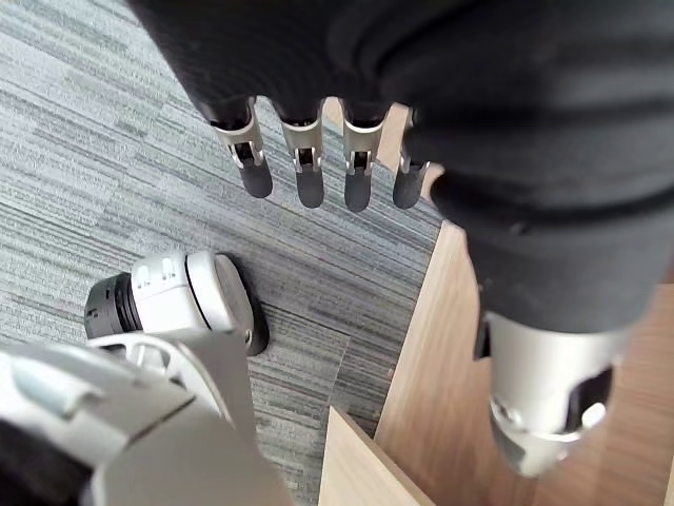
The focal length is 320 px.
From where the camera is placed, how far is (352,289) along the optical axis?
649 millimetres

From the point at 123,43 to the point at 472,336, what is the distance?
83.5cm

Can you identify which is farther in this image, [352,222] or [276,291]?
[352,222]

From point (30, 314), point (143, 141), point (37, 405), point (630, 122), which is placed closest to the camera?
point (630, 122)

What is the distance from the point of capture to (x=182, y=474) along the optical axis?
0.226ft

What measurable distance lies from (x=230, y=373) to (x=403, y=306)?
0.537 meters

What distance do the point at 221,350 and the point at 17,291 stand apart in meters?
0.509

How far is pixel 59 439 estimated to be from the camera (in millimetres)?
57

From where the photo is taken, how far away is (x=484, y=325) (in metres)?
0.065

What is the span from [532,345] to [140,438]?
0.077m

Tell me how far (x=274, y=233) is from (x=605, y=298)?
0.589m

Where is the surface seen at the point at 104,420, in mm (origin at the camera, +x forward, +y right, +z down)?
(63, -47, 31)

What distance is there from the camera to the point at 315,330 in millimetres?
616

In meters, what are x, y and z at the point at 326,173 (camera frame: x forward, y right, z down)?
(0.653, -0.040, -0.182)

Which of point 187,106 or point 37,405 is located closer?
point 37,405

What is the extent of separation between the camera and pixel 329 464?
55.5cm

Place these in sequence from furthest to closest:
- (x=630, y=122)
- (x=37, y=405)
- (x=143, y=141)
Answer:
(x=143, y=141), (x=37, y=405), (x=630, y=122)

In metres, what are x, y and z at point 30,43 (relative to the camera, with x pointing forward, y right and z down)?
(0.505, -0.514, -0.354)

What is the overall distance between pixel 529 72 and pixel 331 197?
62.1cm

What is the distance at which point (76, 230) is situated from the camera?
50.6 cm

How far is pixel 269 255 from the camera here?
1.967 ft

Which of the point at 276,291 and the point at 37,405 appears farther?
the point at 276,291

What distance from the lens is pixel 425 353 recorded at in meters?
0.613
